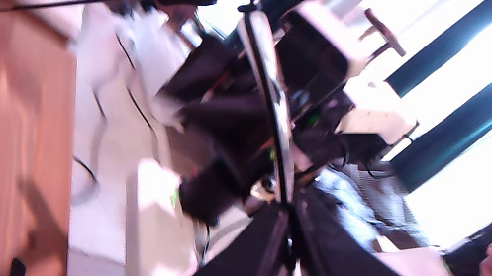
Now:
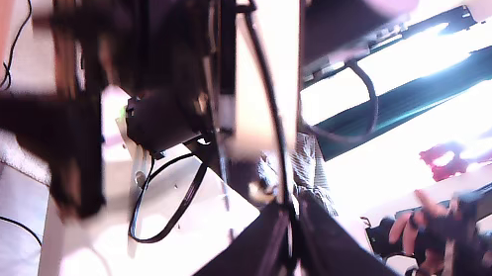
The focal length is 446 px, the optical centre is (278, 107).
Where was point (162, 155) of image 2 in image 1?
[216, 221]
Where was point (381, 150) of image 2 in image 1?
[465, 170]
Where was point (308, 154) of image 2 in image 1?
[389, 191]
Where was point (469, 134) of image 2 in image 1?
out of view
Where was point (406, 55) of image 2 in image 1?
[465, 68]
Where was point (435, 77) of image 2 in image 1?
out of view
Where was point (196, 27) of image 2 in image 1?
moved
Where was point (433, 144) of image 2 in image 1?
out of view
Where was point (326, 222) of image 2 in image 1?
on the gripper
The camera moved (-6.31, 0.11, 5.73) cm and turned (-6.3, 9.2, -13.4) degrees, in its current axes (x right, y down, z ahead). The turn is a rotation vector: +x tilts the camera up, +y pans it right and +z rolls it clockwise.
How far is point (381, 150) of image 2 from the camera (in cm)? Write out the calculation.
In image 1: (465, 170)
Lens distortion: small
With the camera's turn undone = (465, 170) rotated by (6.3, -9.2, 13.4) degrees = (372, 150)
Shift in x = 372 − 381 = -9 px, too small to triangulate
Depth ≈ 336.7 cm
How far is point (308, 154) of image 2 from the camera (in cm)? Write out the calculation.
In image 1: (389, 191)
Lens distortion: small
With the camera's turn undone = (389, 191) rotated by (6.3, -9.2, 13.4) degrees = (299, 154)
Shift in x = 299 − 308 = -9 px, too small to triangulate
Depth ≈ 301.8 cm
